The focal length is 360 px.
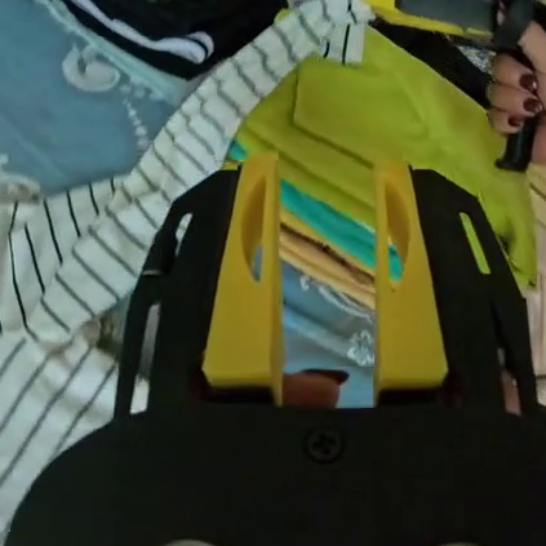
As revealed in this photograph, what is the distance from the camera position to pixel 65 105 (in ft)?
1.67

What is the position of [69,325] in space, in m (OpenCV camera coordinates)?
(-0.229, 0.070, 0.386)

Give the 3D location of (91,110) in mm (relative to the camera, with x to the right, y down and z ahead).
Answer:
(-310, -245, 522)

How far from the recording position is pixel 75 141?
19.44 inches

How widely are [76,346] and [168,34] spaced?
18.73 inches

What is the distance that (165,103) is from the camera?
57.4cm

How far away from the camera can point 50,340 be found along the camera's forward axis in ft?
1.24

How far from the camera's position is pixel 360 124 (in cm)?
40.9

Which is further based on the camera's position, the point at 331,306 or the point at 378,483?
the point at 331,306

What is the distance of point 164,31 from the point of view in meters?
0.49

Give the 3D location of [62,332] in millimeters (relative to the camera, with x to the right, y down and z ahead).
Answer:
(-235, 78, 383)

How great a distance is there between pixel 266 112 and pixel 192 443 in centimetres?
38.5

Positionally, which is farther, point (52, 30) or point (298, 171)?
point (52, 30)

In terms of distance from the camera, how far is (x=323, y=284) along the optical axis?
0.51 m

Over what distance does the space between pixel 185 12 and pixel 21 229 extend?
0.40 m

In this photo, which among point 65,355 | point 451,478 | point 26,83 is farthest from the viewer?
point 26,83

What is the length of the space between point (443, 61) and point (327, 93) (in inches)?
23.66

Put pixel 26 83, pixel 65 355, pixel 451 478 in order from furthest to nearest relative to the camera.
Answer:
pixel 26 83
pixel 65 355
pixel 451 478

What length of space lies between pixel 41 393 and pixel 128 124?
0.41m

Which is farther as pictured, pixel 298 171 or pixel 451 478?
pixel 298 171

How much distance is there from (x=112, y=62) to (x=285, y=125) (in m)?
0.43

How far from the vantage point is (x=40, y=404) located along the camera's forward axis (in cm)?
35.3

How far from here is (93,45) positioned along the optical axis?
0.57 metres
